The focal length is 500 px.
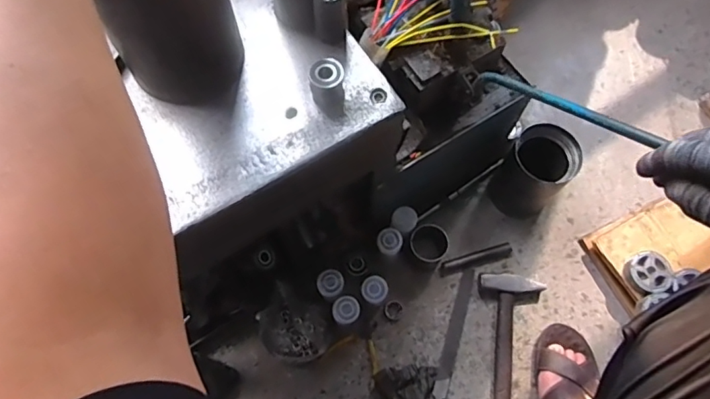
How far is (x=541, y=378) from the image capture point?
0.851 meters

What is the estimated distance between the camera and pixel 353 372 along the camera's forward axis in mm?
879

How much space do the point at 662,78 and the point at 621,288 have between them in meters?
0.530

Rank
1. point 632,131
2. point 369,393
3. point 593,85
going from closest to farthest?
point 632,131, point 369,393, point 593,85

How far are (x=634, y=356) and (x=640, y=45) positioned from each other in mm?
917

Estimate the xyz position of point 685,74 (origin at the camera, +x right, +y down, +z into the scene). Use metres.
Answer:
(0.765, -0.288, 1.135)

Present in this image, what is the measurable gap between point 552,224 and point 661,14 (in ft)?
2.107

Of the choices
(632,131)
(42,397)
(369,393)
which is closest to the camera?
(42,397)

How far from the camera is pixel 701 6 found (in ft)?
3.973

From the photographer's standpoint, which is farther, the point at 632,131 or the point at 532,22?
the point at 532,22

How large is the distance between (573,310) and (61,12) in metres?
0.922

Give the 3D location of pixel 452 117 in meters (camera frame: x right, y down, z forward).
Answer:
(0.151, -0.125, 0.766)

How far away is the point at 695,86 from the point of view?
1.122m

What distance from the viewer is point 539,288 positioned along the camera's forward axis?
911 mm

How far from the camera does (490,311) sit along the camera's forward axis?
92.3 cm

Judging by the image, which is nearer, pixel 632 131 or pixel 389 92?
pixel 632 131

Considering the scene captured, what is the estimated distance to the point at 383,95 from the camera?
589 mm

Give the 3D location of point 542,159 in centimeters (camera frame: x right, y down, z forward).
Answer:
(34.8, -7.4, 91.7)

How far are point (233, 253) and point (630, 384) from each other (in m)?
0.579

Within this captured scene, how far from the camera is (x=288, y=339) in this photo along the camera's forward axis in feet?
2.851

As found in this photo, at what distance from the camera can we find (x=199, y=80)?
553 mm

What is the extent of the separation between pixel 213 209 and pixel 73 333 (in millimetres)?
338
